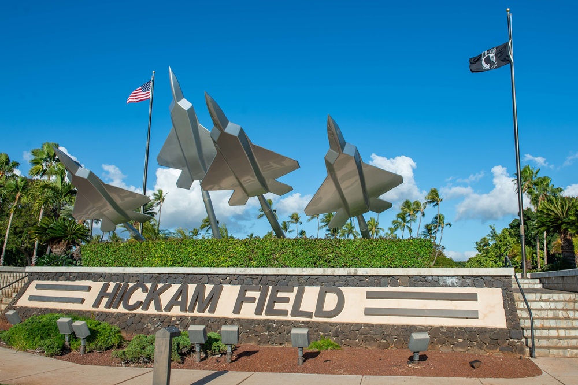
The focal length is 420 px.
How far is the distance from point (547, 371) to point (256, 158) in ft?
32.3

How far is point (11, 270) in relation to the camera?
637 inches

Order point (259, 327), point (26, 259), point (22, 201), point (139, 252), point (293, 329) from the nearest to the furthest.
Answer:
1. point (293, 329)
2. point (259, 327)
3. point (139, 252)
4. point (22, 201)
5. point (26, 259)

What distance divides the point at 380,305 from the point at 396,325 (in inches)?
25.5

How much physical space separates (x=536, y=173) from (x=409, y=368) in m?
43.9

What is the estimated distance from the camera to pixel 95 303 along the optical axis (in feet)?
43.9

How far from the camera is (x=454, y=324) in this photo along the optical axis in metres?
9.77

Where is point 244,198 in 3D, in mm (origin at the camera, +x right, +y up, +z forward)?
(-1614, -221, 15227)

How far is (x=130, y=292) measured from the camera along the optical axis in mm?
13070

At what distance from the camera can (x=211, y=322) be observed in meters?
11.6

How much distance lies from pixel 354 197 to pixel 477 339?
5.73 metres

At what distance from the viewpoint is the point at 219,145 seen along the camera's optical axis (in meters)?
13.7

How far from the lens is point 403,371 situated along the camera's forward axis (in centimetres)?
791

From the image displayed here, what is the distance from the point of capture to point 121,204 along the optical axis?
15773mm

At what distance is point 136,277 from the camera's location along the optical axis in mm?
13477

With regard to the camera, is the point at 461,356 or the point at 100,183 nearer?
the point at 461,356

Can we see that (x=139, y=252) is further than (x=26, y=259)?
No

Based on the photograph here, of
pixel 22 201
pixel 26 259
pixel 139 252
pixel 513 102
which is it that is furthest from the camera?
pixel 26 259

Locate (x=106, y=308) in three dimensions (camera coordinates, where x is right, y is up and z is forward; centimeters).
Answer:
(-575, -365, 1312)

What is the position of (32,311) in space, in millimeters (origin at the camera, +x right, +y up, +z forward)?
(-8798, -4097, 14320)

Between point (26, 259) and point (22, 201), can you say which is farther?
point (26, 259)

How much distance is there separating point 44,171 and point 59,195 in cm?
841

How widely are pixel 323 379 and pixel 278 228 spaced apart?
7.84 metres
